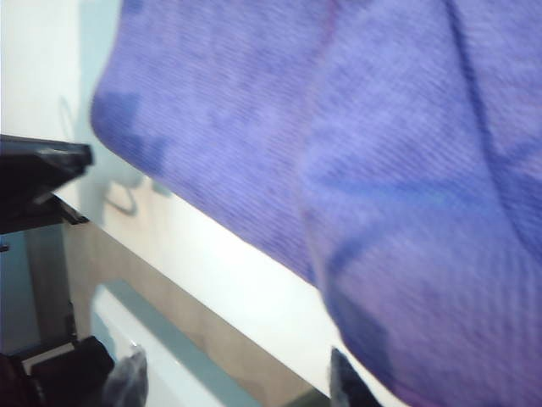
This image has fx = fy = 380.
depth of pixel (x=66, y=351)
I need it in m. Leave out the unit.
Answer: 0.37
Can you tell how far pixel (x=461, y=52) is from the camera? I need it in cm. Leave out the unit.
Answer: 11
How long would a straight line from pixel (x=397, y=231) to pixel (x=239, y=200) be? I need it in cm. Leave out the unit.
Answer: 9
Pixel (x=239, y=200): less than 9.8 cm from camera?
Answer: No
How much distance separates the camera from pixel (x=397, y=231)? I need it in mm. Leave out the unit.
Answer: 109
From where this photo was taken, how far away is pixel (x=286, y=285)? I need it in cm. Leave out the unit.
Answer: 18
